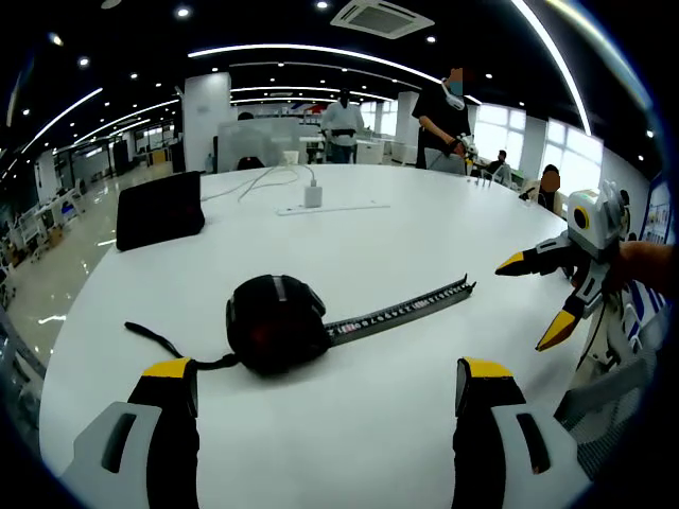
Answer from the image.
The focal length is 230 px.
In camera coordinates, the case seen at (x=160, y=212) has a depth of 14.7 inches.
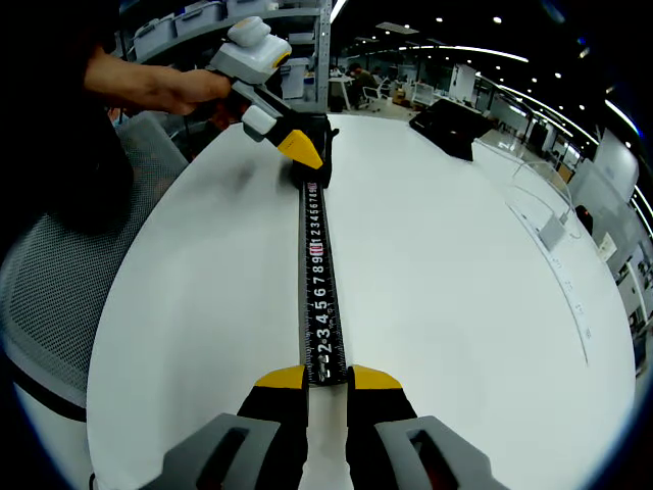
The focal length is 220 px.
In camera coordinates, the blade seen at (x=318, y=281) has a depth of 6.1 inches.
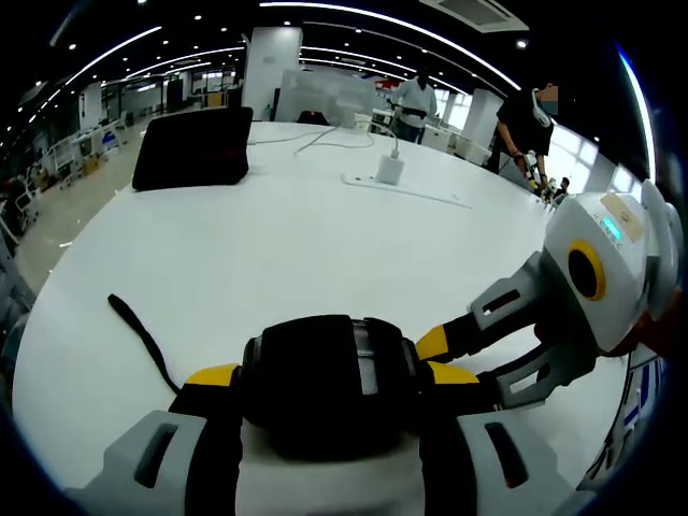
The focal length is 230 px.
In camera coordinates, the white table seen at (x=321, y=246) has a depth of 10.2 inches.
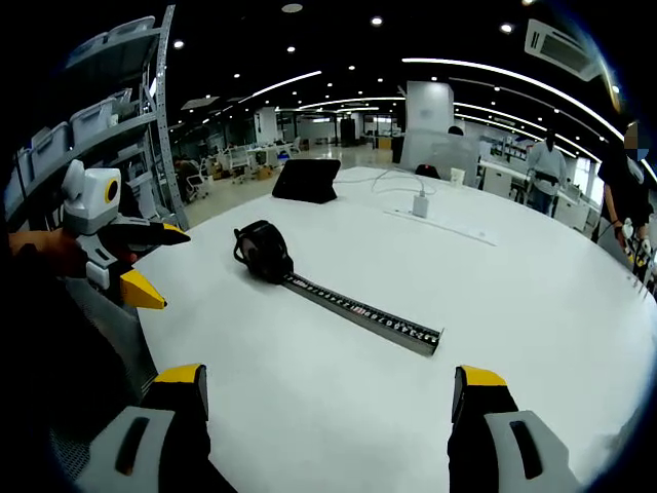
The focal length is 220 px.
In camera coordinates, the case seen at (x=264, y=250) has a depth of 11.8 inches.
